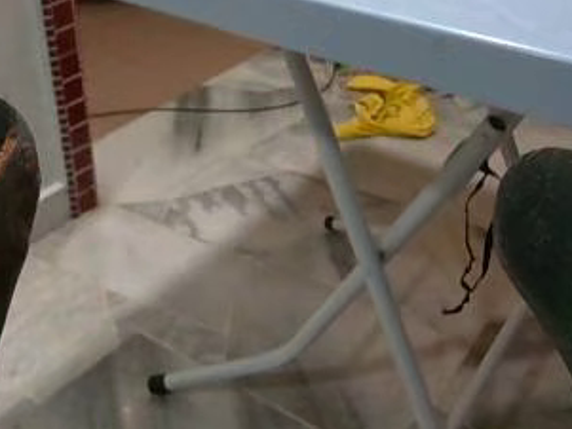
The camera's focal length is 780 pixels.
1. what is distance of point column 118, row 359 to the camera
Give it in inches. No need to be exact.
48 in
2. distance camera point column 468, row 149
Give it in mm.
834 mm
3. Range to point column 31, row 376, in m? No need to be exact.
1.19 m
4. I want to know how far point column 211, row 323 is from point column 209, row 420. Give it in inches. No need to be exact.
7 in
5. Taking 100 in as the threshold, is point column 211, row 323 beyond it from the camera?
no
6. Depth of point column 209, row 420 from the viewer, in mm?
1138 mm
